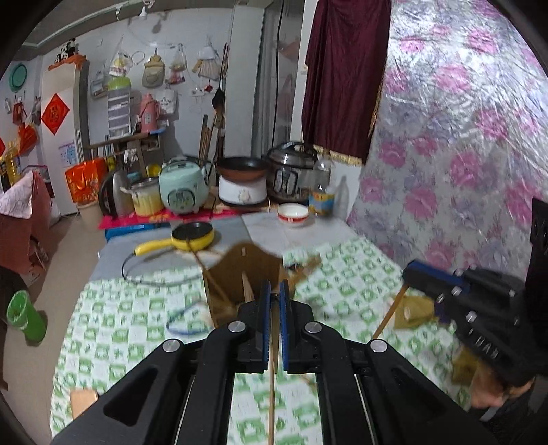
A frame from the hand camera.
Given 0.5 meters, is the wooden holder at x=246, y=274 nearer the camera than that?
1. Yes
2. No
1. Yes

Work out how far point x=128, y=84 is from the camera's viewpoint.
1. 1.189 meters
2. 0.273 meters
3. 0.570 meters
4. 2.479 meters
1. 1.189 meters

Camera-to-table at x=137, y=328 range?
1. 0.075 meters
2. 0.356 meters
3. 0.163 meters
2. 0.356 meters

Point x=263, y=277 and point x=122, y=280: which one is nearer to the camera?
1. point x=122, y=280
2. point x=263, y=277
2. point x=263, y=277

Is point x=211, y=330 at a shallower depth than point x=341, y=347?
1. No
2. Yes
1. No

